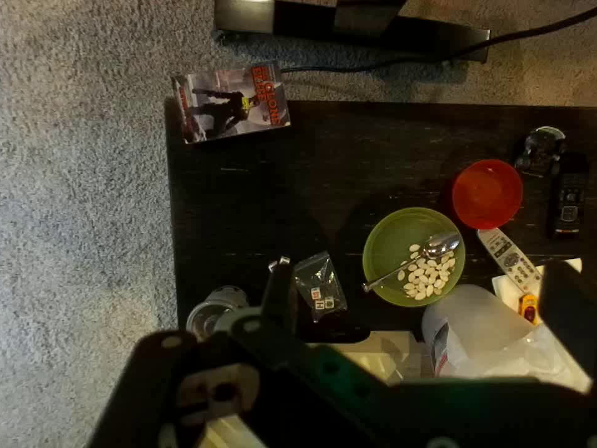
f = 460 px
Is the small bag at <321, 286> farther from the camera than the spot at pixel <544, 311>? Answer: Yes
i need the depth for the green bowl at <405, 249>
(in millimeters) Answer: 803 millimeters
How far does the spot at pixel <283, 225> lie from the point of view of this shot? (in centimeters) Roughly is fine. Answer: 82 centimeters
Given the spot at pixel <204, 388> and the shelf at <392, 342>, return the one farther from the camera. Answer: The shelf at <392, 342>
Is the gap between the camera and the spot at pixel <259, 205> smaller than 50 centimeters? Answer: No
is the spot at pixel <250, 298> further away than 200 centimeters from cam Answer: No
